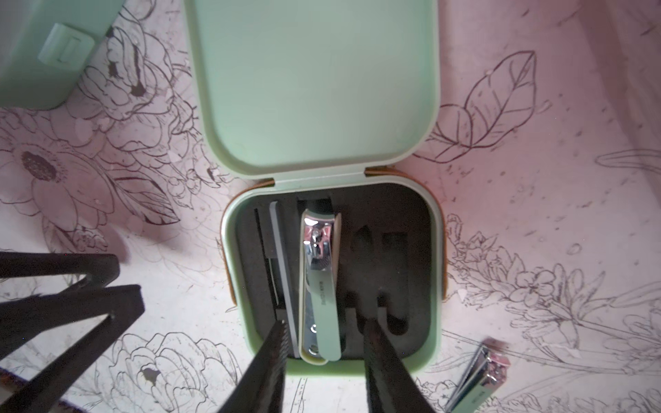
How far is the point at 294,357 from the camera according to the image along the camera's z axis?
138 mm

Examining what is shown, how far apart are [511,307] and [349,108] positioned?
0.449 ft

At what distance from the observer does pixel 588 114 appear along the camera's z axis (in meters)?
0.105

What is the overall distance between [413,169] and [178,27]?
13.5 cm

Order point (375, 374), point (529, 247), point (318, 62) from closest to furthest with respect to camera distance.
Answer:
point (375, 374) → point (318, 62) → point (529, 247)

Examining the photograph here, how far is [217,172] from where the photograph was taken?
0.429 feet

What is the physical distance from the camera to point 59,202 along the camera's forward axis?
14.8 centimetres

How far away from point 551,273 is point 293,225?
140mm

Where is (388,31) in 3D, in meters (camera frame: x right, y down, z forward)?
(0.027, -0.069, 0.101)

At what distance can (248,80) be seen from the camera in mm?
110

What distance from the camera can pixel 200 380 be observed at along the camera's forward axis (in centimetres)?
17.0

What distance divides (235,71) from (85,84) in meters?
0.091

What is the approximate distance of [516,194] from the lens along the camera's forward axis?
0.381 ft

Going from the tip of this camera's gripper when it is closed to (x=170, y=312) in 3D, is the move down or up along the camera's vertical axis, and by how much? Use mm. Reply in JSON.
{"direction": "down", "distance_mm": 20}

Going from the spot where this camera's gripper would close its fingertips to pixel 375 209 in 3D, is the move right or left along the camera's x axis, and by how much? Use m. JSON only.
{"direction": "right", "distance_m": 0.024}

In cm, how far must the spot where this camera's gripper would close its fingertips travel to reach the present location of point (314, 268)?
2.8

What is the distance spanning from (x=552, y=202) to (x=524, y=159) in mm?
26

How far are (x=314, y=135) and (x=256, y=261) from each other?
6.8 centimetres

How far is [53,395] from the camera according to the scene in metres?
0.092

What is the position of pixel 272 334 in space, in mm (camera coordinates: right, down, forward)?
(-19, 45, 85)

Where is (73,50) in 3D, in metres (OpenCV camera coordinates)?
(-0.122, -0.068, 0.112)

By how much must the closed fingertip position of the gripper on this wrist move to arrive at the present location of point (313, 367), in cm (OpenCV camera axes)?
(-0.7, 4.1, 4.2)

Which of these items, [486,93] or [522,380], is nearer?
[486,93]

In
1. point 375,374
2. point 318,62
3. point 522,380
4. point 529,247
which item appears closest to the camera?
point 375,374

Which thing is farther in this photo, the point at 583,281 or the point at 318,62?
the point at 583,281

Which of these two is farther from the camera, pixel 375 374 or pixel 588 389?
pixel 588 389

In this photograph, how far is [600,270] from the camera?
0.397ft
